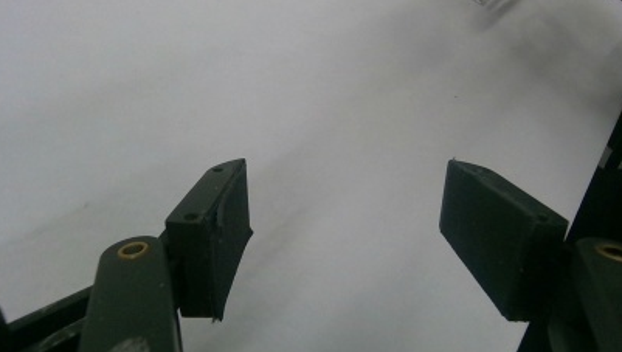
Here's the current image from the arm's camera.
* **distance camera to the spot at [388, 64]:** 233 millimetres.
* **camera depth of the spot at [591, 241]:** 67 millimetres.
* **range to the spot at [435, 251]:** 179 millimetres.
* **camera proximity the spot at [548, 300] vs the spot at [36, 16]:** The spot at [548, 300].
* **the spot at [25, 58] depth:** 157 millimetres.
